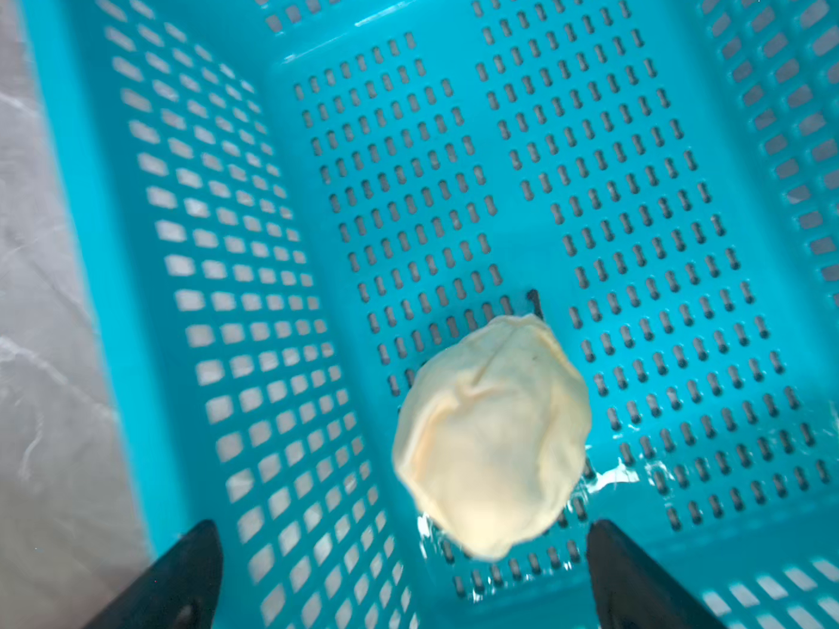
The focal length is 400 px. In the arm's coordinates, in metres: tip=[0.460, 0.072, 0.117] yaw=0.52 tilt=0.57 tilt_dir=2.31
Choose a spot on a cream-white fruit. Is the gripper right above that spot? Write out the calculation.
Cream-white fruit: at (494, 426)
Spot straight below the gripper: (423, 496)
Offset right in the picture ≈ 0.023 m
Offset up in the picture ≈ 0.022 m
Picture right, in the arm's axes = (cos(yaw), sin(yaw)) = (cos(0.52), sin(0.52)) = (0.868, 0.497)
Picture up, in the arm's axes = (-sin(yaw), cos(yaw)) = (-0.497, 0.868)
Move = offset right × picture right + offset up × picture up = 0.023 × (0.868, 0.497) + 0.022 × (-0.497, 0.868) = (0.009, 0.031) m
Goal = tip + move = (0.460, 0.072) + (0.009, 0.031) = (0.469, 0.103) m
Length of the move = √(0.009² + 0.031²) = 0.032 m
Lined up (within 0.02 m)? 0.032 ≥ 0.02, so no
